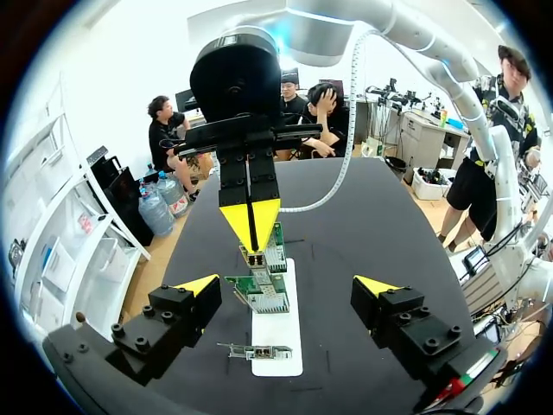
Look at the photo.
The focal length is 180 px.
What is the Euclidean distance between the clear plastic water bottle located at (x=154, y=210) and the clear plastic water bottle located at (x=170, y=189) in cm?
26.0 cm
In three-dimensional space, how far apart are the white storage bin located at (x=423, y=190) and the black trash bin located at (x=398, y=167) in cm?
It's about 37.1 cm.
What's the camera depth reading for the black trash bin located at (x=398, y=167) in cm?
162.6 cm from the camera.
